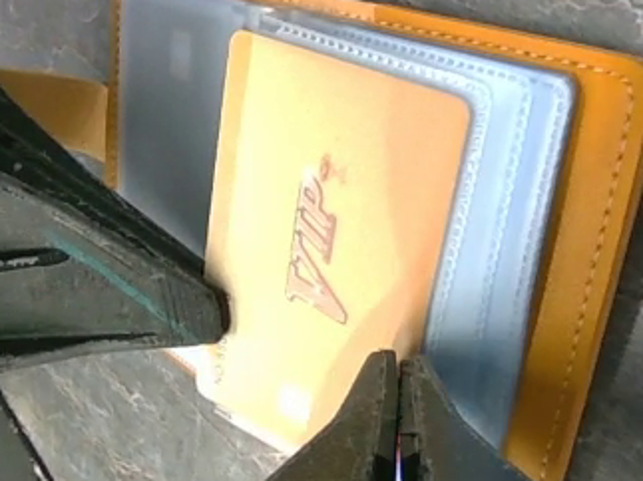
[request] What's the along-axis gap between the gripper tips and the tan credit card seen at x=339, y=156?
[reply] The tan credit card seen at x=339, y=156: 3.0 cm.
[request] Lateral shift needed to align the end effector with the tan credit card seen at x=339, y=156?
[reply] That's 1.1 cm to the left.
